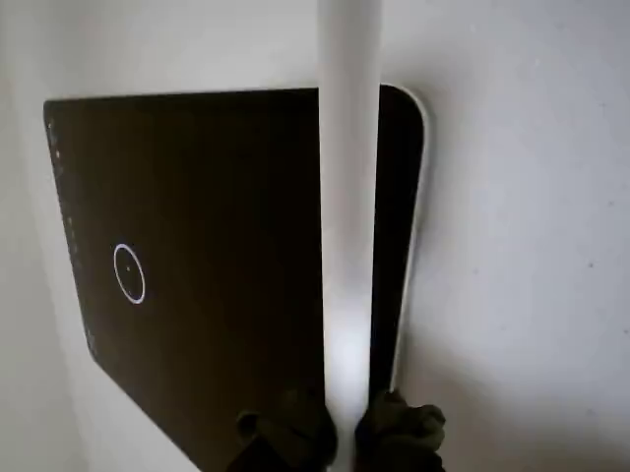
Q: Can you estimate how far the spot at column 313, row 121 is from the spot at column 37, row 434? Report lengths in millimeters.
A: They're about 616 mm apart.
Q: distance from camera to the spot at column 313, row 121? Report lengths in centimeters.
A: Close to 9.7 cm.
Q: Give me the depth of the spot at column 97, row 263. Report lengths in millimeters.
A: 259 mm or so.
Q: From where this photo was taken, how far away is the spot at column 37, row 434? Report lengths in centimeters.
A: It's roughly 49.3 cm from the lens.
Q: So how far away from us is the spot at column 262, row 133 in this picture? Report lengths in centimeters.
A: 11.1 cm from the camera.
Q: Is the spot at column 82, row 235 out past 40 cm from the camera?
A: No.
